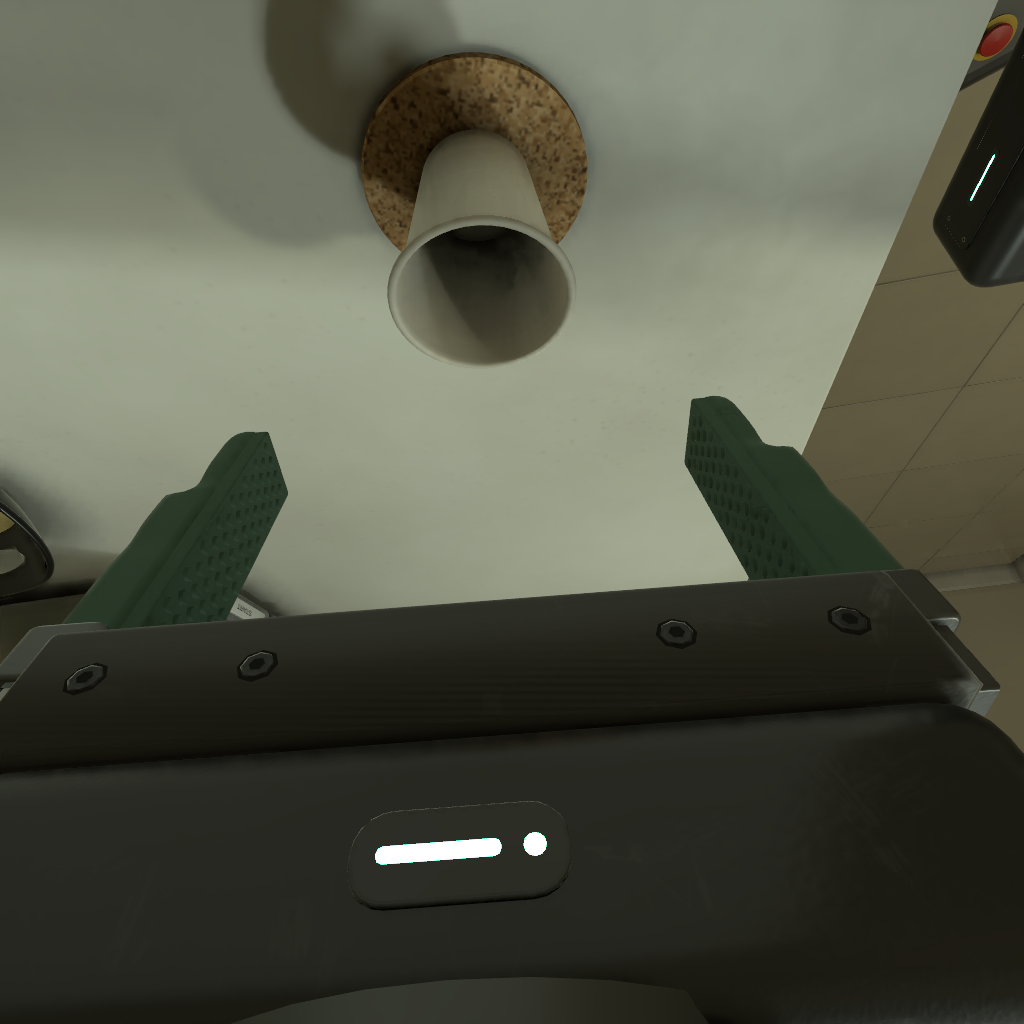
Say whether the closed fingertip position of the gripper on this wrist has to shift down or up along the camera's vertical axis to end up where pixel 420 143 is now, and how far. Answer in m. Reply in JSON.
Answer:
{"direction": "up", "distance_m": 0.136}

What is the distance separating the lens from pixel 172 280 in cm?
30.6

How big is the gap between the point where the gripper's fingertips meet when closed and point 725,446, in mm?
63

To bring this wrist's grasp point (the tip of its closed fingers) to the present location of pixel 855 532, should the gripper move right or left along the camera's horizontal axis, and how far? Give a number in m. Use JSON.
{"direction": "right", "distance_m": 0.068}

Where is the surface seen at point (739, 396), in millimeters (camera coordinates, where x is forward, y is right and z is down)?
(417, 159, -81)

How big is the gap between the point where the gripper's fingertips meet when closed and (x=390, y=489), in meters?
0.342

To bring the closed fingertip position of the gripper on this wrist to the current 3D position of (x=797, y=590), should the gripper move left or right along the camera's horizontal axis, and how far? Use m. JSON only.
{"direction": "right", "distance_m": 0.044}

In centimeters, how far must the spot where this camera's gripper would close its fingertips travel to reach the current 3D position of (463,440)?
28.1

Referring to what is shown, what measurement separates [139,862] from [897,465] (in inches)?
95.86

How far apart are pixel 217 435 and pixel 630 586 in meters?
0.479

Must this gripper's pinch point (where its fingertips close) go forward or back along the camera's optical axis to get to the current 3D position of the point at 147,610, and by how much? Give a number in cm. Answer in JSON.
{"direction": "back", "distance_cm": 6.2}

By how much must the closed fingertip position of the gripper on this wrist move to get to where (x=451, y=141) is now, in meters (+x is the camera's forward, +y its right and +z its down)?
(0.080, -0.017, -0.133)

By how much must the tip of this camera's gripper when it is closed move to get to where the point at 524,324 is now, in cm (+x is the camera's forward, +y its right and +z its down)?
(9.6, 1.3, -6.4)

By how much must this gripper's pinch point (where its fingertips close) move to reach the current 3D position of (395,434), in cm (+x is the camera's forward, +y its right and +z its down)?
(26.6, -7.6, -3.8)

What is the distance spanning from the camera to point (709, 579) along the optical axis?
0.712 metres

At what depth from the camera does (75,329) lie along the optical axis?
329 mm

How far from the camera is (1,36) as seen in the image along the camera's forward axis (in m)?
0.213

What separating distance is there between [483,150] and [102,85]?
147mm

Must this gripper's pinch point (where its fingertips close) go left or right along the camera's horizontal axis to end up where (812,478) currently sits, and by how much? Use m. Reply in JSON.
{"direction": "right", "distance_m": 0.068}

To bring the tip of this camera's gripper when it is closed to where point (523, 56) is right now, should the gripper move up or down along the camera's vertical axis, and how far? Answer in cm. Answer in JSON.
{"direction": "up", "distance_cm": 15.7}
